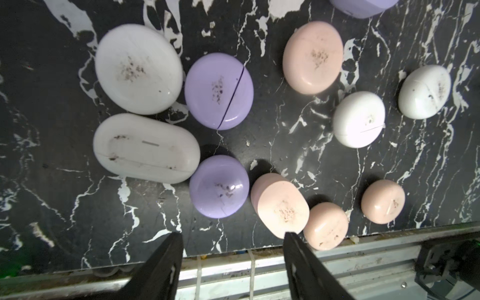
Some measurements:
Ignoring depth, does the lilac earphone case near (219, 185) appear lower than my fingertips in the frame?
No.
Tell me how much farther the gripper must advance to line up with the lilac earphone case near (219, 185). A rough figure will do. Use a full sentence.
The fingertips would draw level with the lilac earphone case after a forward move of 4 cm.
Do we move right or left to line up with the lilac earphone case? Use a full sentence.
Relative to the end effector, the lilac earphone case falls on the left.
